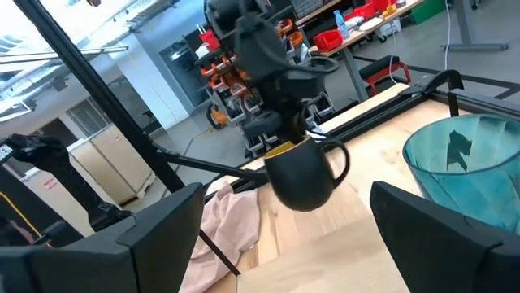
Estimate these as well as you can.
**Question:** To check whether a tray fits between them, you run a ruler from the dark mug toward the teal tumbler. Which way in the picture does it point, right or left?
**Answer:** Right.

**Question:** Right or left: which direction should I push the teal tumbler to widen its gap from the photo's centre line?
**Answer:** Right.

